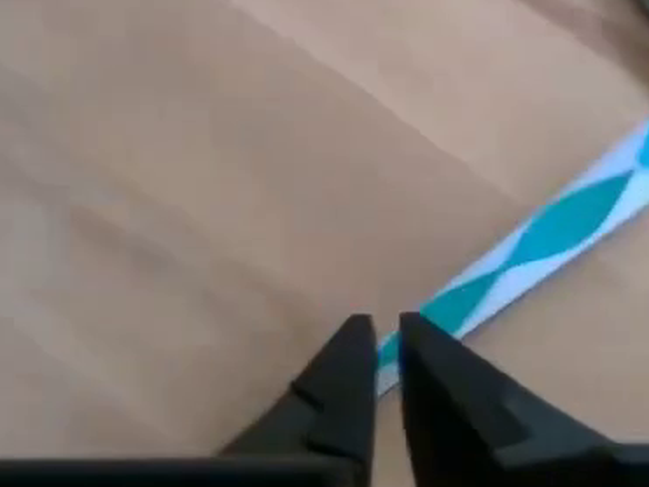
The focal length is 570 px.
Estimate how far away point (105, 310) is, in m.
0.128
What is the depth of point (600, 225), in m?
0.132
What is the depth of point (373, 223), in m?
0.133
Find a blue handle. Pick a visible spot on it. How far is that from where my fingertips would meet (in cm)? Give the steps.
Where the fingertips would meet: pixel (387, 338), depth ≈ 10.9 cm
Blue handle: pixel (571, 223), depth ≈ 13.2 cm
Ahead = object depth − fingertip depth = 13.2 − 10.9 = 2.3 cm
Right of the fingertips ≈ 4.5 cm
Down from the fingertips ≈ -2.3 cm
Straight-line distance = √(ahead² + right² + down²) = √(2.3² + 4.5² + (-2.3)²) = 5.6 cm
